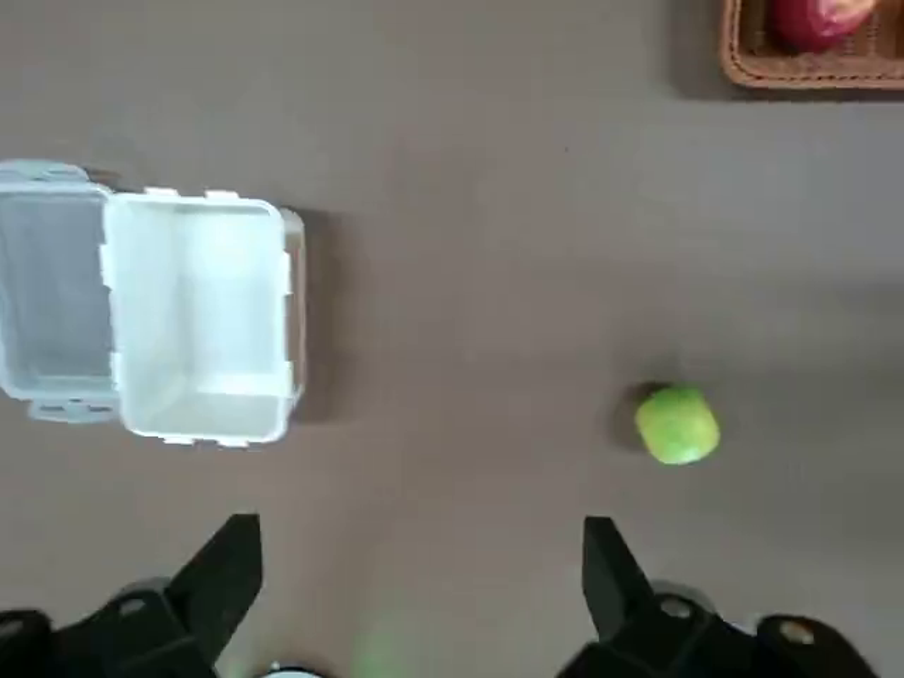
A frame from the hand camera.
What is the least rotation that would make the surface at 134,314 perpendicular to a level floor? 5 deg
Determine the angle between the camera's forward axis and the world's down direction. 13 deg
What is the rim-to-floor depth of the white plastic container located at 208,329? 10.1 cm
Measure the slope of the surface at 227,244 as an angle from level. 2 deg
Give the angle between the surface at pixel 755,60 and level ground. 48 deg
